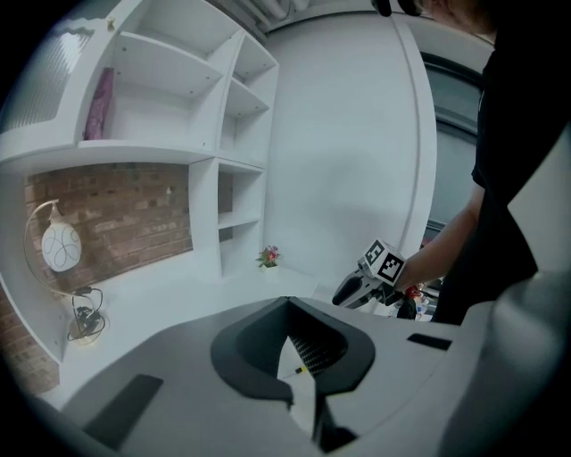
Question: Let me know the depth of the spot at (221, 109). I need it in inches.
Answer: 14.2 in

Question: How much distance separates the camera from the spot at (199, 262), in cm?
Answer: 60.9 cm

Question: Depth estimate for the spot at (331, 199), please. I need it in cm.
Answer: 71.9 cm

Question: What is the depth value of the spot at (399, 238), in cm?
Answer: 59.3 cm

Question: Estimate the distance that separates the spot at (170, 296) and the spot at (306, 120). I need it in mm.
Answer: 1120 mm

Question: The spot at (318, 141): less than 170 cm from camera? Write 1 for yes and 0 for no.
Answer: 1

